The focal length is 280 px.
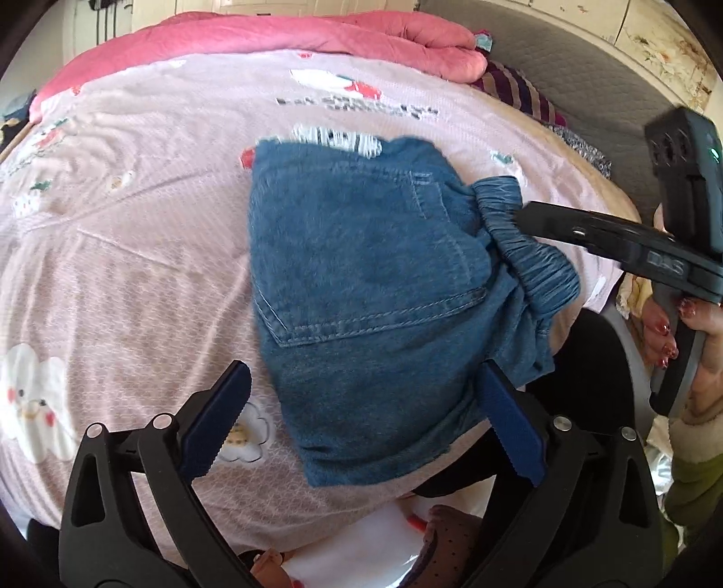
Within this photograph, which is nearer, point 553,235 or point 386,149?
point 553,235

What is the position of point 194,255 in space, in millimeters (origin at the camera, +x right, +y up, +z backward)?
(-99, 20, -143)

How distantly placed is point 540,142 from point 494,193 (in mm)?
464

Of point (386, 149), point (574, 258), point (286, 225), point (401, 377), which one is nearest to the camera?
point (401, 377)

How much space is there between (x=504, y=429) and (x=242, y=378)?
97 mm

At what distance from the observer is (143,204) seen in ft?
0.51

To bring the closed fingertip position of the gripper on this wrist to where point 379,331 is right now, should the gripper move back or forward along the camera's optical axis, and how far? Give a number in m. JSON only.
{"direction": "back", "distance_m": 0.022}

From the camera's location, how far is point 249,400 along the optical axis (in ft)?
0.37

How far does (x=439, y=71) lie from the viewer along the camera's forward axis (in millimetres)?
721

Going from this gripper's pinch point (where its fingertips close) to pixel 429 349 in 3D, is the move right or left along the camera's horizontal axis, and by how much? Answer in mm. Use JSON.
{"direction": "right", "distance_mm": 28}

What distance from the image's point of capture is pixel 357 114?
0.31 metres

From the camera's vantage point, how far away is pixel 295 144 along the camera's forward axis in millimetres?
160

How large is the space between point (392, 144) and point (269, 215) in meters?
0.13

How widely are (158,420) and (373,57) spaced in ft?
2.80

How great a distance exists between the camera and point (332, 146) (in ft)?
0.55

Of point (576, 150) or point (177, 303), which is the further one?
point (576, 150)

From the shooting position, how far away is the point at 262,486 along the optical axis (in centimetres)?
10.0

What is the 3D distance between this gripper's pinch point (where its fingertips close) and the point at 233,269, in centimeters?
8.5

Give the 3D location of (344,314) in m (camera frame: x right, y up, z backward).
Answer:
(-0.007, -0.010, -0.110)

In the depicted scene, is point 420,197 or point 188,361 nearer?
point 188,361

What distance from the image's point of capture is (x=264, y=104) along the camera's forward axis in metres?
0.28

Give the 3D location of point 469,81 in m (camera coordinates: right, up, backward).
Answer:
(0.427, 0.814, -0.811)

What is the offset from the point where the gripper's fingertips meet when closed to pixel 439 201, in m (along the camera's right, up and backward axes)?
(0.044, 0.083, -0.015)

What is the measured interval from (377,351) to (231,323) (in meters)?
0.07

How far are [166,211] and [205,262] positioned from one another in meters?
0.06

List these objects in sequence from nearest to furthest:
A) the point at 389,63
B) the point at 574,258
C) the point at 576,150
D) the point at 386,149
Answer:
the point at 386,149 < the point at 574,258 < the point at 389,63 < the point at 576,150

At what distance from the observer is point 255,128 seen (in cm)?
24.4
